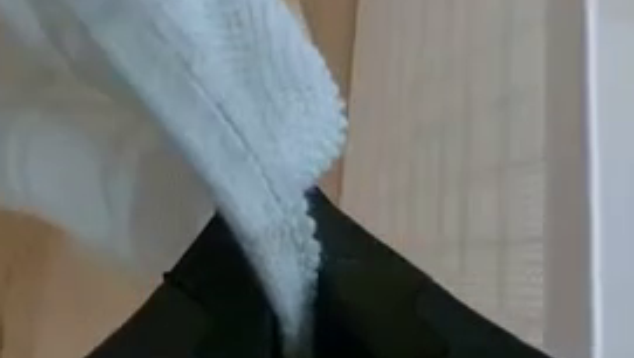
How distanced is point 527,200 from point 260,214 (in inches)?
7.37

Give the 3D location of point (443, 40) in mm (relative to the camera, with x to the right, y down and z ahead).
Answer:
(55, -62, 345)

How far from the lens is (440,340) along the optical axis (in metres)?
0.067

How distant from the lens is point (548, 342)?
0.788ft

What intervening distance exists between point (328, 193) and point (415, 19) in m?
0.114

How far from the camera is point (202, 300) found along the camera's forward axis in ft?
0.234

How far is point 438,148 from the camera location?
332 millimetres

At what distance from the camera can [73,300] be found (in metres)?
0.386

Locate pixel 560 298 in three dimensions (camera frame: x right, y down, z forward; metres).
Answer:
(0.071, 0.034, 0.240)

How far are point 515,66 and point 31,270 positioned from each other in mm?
253

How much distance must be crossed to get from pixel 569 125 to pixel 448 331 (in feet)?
0.648

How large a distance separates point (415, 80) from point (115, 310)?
192mm

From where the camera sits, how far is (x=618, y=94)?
1.729 ft

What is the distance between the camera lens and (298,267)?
3.33 inches

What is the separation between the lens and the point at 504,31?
29.5 cm

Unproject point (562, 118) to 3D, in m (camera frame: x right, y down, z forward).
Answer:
(0.078, -0.020, 0.254)

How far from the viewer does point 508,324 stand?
0.854 ft

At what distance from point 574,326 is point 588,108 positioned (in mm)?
66

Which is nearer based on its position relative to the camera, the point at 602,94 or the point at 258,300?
the point at 258,300
